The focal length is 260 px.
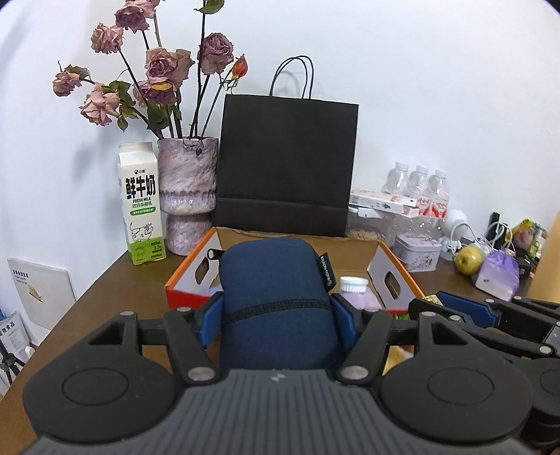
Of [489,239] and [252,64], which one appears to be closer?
[252,64]

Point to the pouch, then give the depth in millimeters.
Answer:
[277,301], 130 millimeters

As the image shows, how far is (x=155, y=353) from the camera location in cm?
26.6

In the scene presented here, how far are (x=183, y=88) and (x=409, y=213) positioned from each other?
0.562m

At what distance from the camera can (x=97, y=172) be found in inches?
22.01

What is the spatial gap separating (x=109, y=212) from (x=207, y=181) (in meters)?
0.346

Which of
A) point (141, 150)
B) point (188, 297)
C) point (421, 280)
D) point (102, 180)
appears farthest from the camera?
point (102, 180)

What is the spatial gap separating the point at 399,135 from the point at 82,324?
0.737 metres

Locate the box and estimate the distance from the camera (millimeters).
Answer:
(396, 273), 392 millimeters

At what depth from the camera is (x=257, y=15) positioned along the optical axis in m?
0.446

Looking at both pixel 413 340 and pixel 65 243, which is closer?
pixel 413 340

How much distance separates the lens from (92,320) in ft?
0.969

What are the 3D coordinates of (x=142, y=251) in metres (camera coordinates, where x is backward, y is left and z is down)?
(-0.465, 0.267, 0.036)

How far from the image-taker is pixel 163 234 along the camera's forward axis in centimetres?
53.1

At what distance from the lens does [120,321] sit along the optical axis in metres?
0.082

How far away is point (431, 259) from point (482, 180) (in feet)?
1.129

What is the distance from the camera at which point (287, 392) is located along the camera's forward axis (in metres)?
0.052

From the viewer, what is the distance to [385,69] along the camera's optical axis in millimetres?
495

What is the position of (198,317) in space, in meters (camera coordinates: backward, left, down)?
(-0.105, 0.034, 0.037)
